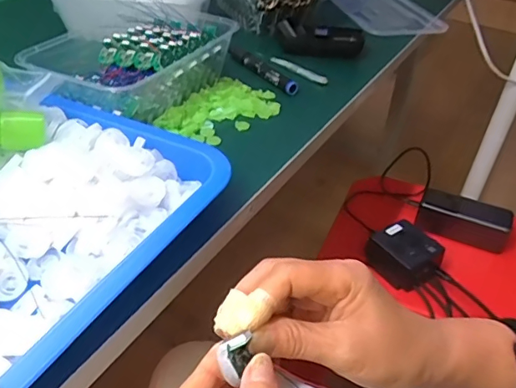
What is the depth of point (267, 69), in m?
0.58
